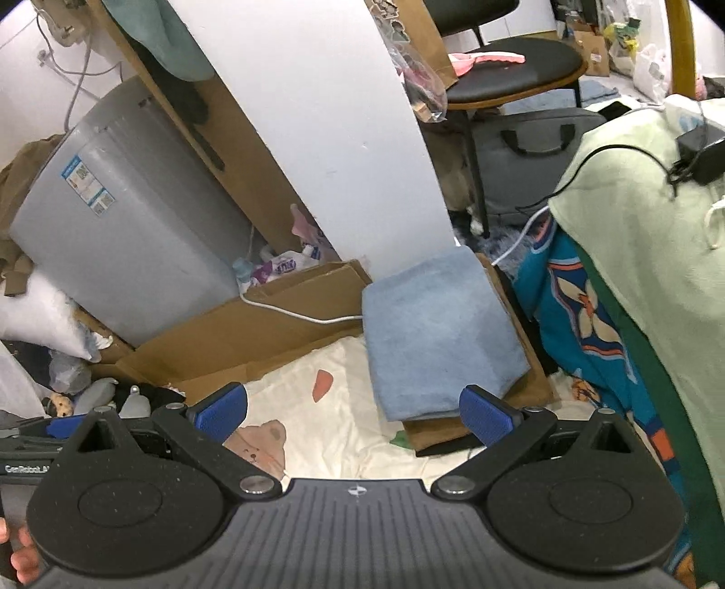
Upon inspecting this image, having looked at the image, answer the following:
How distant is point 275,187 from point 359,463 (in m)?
0.74

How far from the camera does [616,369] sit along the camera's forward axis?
377 millimetres

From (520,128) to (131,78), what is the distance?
3.376 feet

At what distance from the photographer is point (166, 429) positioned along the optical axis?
0.242 ft

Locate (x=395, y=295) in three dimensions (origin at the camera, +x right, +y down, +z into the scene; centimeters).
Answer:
(7.1, -2.7, 65.0)

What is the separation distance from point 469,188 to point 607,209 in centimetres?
60.2

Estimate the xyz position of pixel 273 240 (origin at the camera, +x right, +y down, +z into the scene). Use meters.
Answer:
(-0.268, -0.217, 1.026)

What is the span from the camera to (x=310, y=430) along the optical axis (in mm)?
734

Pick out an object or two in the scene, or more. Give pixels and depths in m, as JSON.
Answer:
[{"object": "pale-green garment", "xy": [643, 235], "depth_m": 0.236}]

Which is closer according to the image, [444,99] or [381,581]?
[381,581]

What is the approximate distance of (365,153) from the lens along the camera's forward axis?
52.5cm

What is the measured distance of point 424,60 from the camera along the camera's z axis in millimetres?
477

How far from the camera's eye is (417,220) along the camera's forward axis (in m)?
0.65

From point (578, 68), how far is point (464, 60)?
0.960 ft

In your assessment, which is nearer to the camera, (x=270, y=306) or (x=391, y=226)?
(x=391, y=226)

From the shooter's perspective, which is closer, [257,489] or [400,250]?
[257,489]

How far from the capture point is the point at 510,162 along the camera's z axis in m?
0.71

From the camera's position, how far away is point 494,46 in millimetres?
622
